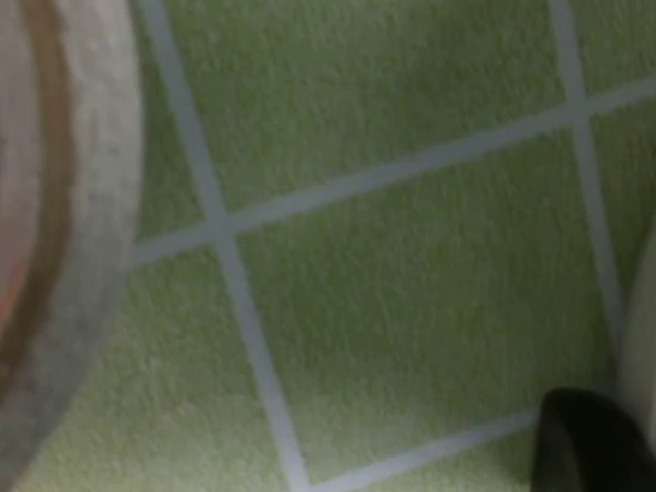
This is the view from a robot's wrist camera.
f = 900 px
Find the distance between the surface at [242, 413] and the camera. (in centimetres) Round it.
12 centimeters

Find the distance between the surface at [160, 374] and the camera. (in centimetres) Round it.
12 centimeters

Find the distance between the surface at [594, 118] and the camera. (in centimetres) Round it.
12 centimeters

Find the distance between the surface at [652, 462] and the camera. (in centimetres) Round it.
9 centimeters

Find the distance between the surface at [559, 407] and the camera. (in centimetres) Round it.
11 centimeters

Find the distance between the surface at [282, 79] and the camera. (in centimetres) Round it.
11 centimeters

